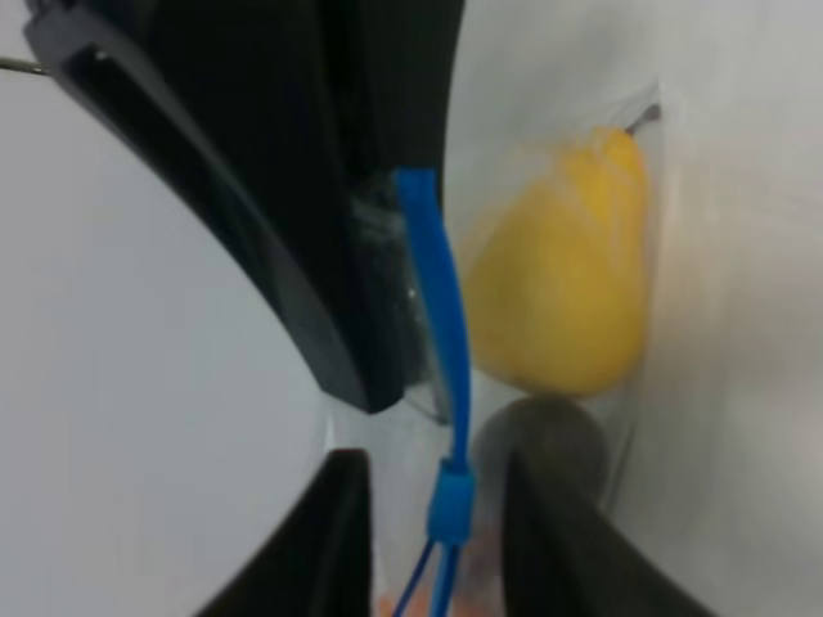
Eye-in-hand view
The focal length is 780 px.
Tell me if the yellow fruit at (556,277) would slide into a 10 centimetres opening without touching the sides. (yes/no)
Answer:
yes
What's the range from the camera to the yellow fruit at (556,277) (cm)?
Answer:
20.9 centimetres
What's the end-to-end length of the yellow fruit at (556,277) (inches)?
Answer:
2.7 inches
